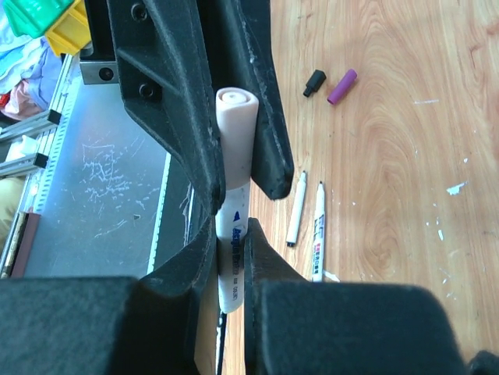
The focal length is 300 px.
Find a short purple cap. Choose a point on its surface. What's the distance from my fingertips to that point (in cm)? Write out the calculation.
Where the fingertips would meet: at (234, 225), depth ~ 14.9 cm
Short purple cap: at (337, 94), depth ~ 34.2 cm
Forward = object depth - fingertip depth = 34.2 - 14.9 = 19.3 cm
Right of the fingertips ~ 10.8 cm
Down from the fingertips ~ -12.3 cm
Distance = sqrt(forward**2 + right**2 + down**2) = sqrt(19.3**2 + 10.8**2 + (-12.3)**2) = 25.3 cm
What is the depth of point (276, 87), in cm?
8.9
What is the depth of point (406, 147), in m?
0.296
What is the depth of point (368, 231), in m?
0.290
